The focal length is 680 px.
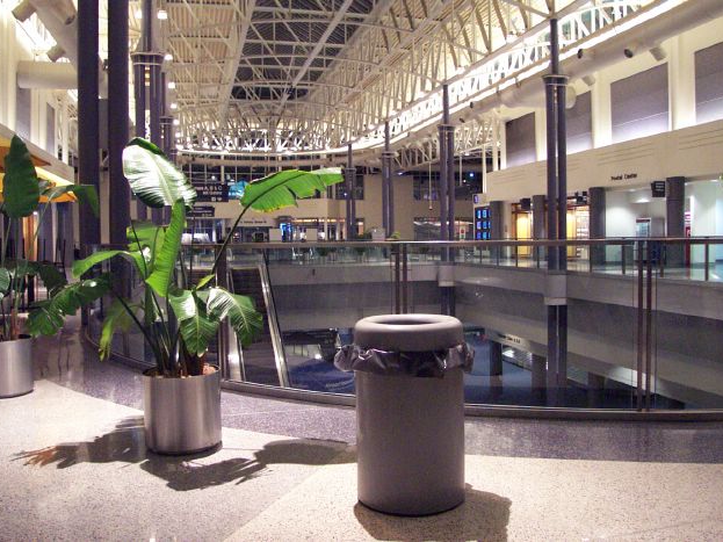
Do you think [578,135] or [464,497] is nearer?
[464,497]

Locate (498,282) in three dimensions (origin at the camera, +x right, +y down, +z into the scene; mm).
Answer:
(1380, 117, 6868)

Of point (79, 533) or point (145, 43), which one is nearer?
point (79, 533)

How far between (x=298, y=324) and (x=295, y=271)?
0.70 m

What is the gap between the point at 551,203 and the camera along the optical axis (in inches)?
897

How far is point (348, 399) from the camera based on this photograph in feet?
20.0

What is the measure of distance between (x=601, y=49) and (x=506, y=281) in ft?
62.8

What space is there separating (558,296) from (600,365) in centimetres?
109

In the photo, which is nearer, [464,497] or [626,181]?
[464,497]

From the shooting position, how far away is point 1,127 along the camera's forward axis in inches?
853

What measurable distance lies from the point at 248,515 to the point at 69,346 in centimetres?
735

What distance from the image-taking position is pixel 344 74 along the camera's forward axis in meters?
40.5

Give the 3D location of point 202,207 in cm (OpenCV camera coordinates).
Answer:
(-760, -305, 3259)

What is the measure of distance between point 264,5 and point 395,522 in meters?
31.1

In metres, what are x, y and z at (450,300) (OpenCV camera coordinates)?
(0.84, 0.27, 6.37)

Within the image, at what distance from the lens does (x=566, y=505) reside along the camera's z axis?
12.2ft

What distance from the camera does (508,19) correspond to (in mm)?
25364

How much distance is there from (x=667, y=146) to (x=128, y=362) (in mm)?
24062

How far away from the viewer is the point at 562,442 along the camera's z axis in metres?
4.92

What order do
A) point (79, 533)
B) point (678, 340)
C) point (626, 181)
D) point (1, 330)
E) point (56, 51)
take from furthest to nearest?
point (626, 181), point (56, 51), point (1, 330), point (678, 340), point (79, 533)

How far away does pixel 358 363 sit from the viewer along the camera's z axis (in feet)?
12.1

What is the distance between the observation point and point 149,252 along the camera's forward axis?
5.63 meters

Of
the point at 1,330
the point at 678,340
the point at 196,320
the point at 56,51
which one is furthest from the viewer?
the point at 56,51
